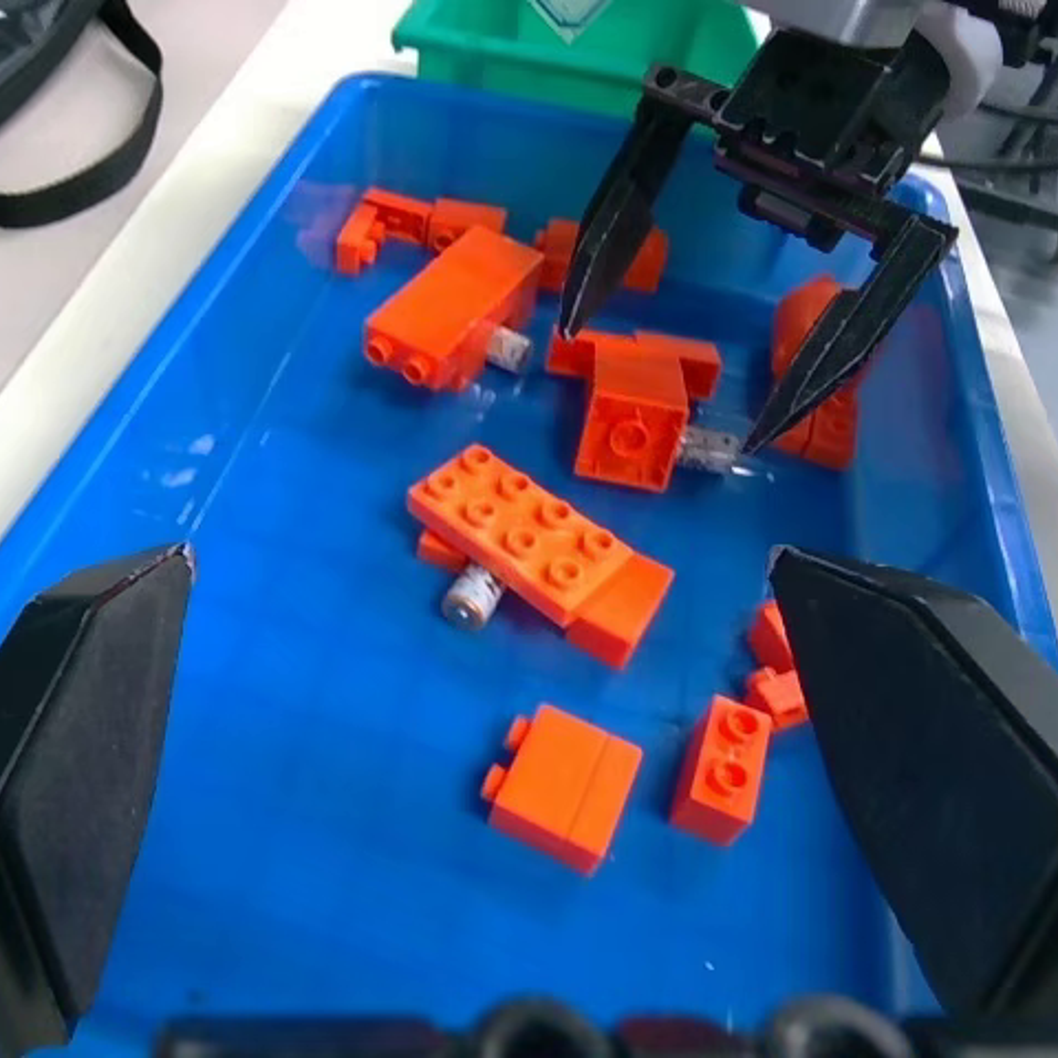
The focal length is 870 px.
Comparing how far the long block near 543,545 and the battery near 710,448 are from the camera, the farther is the battery.
In reality, the orange block near 633,422 is 3 centimeters wide.
End to end, the orange block near 633,422 spans about 4 centimeters.
The orange block near 633,422 lies at roughly 27 centimeters from the camera.
